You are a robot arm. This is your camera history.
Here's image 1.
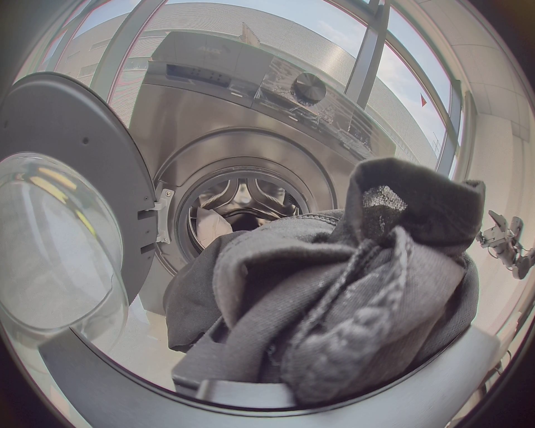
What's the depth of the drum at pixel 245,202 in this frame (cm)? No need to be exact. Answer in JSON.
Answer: {"result_cm": 58}
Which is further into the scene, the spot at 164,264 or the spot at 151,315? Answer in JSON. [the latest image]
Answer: {"result": "spot at 151,315"}
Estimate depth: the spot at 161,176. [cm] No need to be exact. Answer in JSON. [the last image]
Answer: {"result_cm": 23}
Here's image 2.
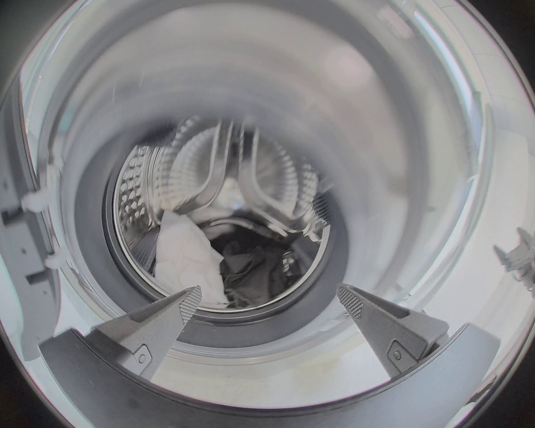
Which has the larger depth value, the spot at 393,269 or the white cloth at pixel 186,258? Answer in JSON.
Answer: {"result": "white cloth at pixel 186,258"}
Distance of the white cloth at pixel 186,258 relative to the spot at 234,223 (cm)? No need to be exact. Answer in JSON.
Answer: {"result_cm": 15}
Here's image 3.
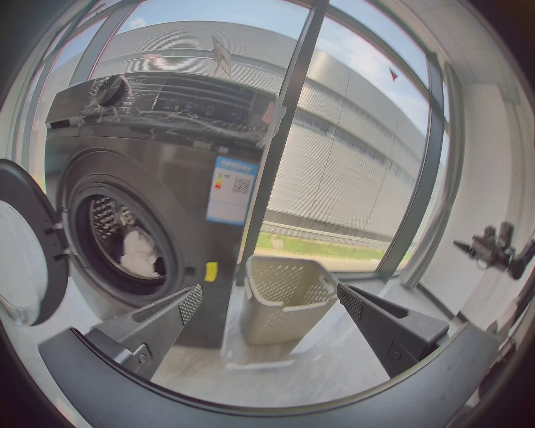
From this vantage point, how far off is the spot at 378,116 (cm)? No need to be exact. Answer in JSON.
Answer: {"result_cm": 75}
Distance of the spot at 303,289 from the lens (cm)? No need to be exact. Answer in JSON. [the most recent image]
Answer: {"result_cm": 71}
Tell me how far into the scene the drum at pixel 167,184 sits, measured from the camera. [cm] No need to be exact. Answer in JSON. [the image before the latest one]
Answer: {"result_cm": 34}
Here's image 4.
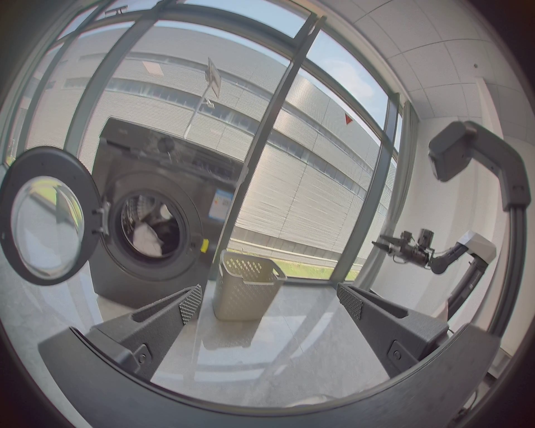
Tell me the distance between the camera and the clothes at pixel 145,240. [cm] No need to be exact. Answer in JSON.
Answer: {"result_cm": 59}
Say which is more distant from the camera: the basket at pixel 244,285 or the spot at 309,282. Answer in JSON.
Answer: {"result": "spot at 309,282"}
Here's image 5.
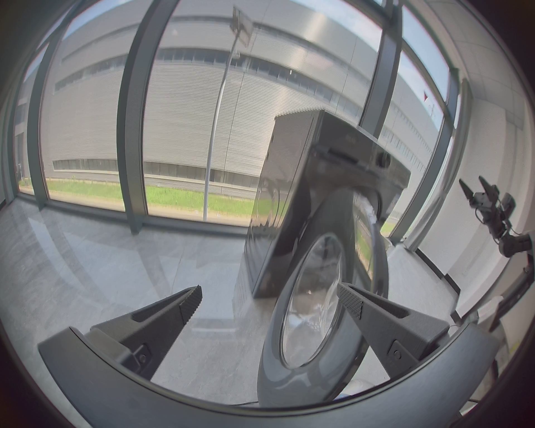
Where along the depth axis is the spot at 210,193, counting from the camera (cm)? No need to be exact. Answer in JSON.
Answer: {"result_cm": 94}
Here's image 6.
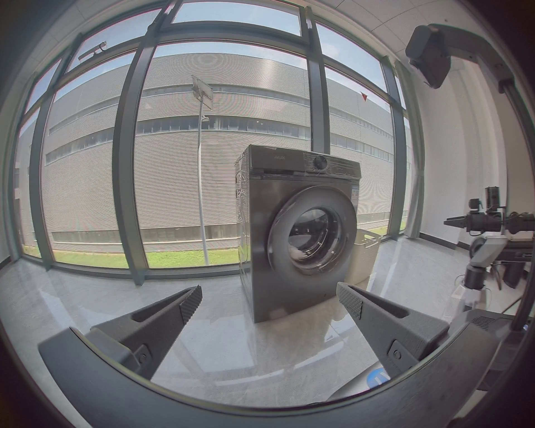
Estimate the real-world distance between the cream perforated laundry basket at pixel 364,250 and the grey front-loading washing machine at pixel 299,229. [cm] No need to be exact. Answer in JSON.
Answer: {"result_cm": 55}
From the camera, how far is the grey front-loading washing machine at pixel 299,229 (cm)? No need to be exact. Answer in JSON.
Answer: {"result_cm": 71}
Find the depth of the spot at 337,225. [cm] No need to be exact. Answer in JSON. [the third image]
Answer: {"result_cm": 97}
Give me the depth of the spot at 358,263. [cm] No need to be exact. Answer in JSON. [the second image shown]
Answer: {"result_cm": 12}
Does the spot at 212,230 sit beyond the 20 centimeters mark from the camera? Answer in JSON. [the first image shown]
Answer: {"result": true}
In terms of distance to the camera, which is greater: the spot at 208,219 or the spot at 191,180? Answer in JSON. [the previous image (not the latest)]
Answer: {"result": "spot at 208,219"}
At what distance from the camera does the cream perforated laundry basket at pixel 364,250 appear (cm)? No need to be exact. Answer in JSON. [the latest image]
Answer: {"result_cm": 86}
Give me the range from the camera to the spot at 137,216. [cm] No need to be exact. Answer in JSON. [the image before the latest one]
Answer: {"result_cm": 77}
